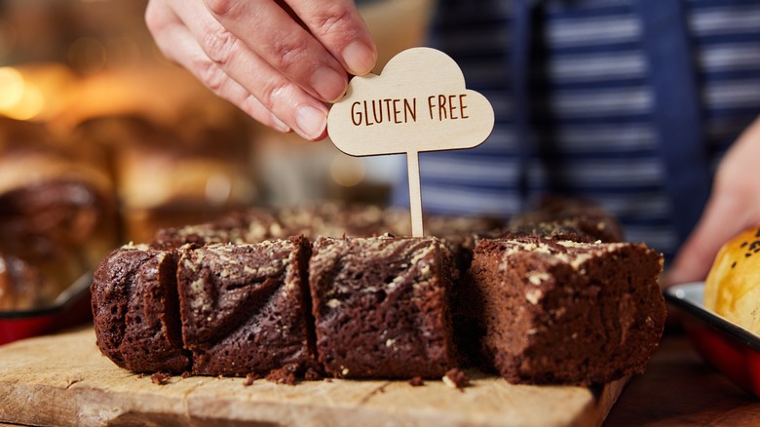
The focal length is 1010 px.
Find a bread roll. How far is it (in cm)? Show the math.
Location: (737, 281)
Endpoints: (734, 322), (741, 233)
Size in the image = sqrt((741 - 734)^2 + (322 - 233)^2) = 89 px
True size: about 3.9 cm
Depth = focal length * true size / size in the image = 1010 * 3.9 / 89 = 44.3 cm
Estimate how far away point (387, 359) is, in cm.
39.2
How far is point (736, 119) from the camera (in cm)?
61.2
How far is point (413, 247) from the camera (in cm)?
39.4
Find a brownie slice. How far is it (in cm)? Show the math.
Location: (567, 309)
Endpoints: (472, 293), (665, 317)
Size in the image = sqrt((665 - 472)^2 + (317 - 293)^2) = 194 px
True size: about 7.3 cm
Depth = focal length * true size / size in the image = 1010 * 7.3 / 194 = 38.0 cm
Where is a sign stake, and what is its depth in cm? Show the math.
Location: (411, 114)
Endpoints: (327, 132), (485, 98)
Size in the image = sqrt((485 - 327)^2 + (132 - 98)^2) = 162 px
True size: about 6.7 cm
Depth = focal length * true size / size in the image = 1010 * 6.7 / 162 = 41.8 cm
